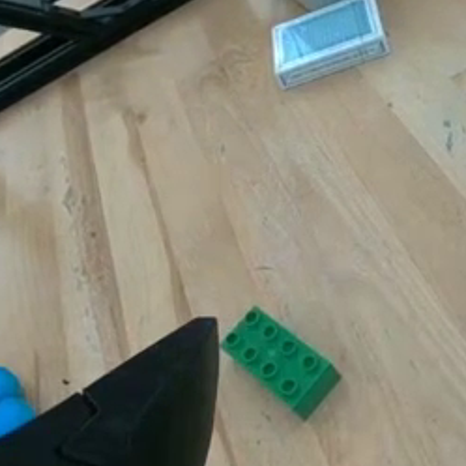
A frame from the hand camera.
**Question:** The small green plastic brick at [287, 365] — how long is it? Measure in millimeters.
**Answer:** 64 millimeters.

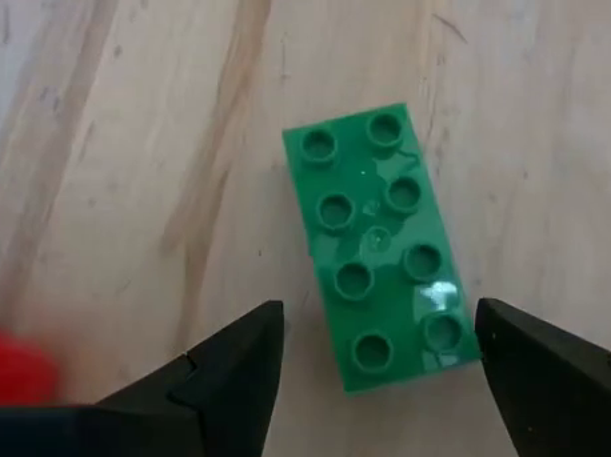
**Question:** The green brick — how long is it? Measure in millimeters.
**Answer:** 62 millimeters.

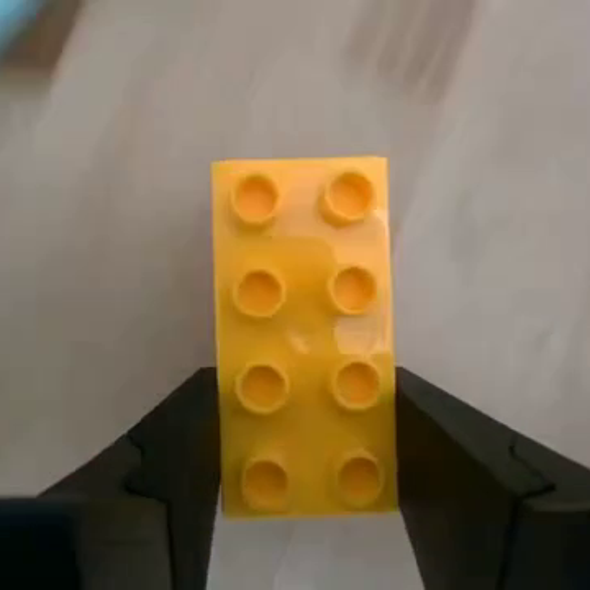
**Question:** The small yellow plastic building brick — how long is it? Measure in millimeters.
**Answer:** 62 millimeters.

